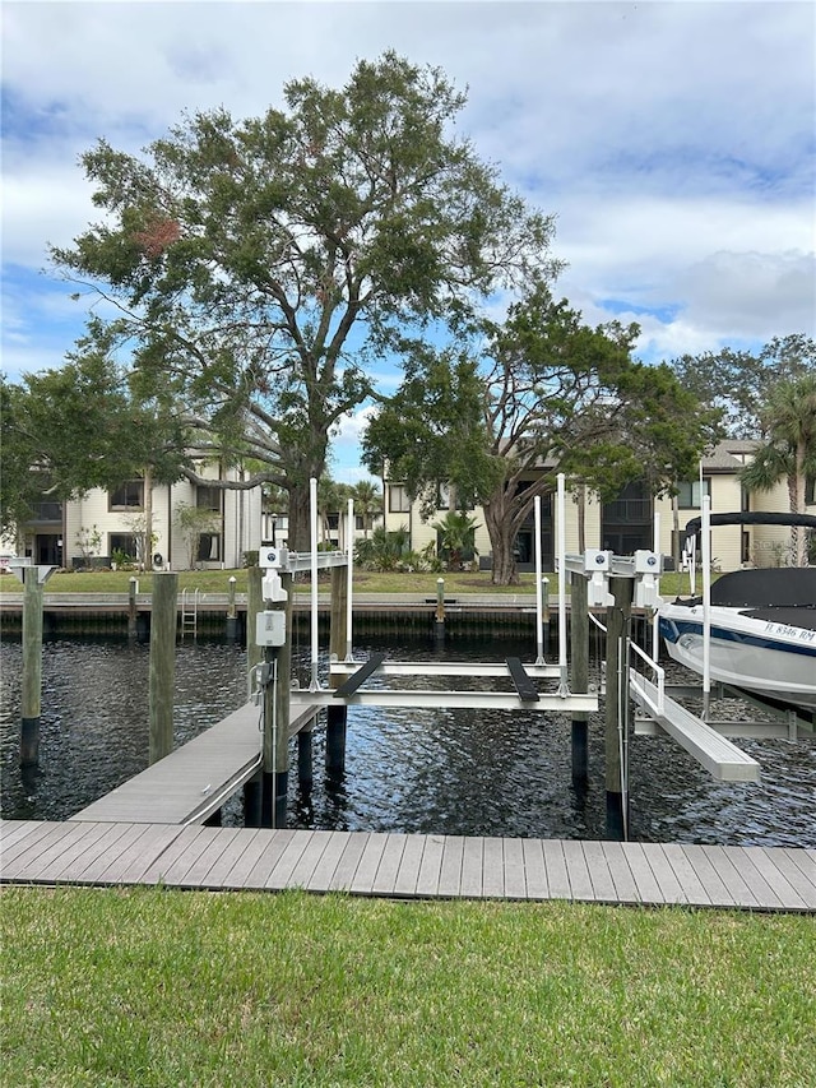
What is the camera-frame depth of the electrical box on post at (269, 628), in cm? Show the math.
Opposite edges: (270, 609), (270, 648)
Real size across the view ≈ 31.3 cm
Size in the image = 648 - 609 = 39 px
Focal length ≈ 820 px
Depth = focal length × real size / size in the image = 820 × 31.3 / 39 = 658.1 cm
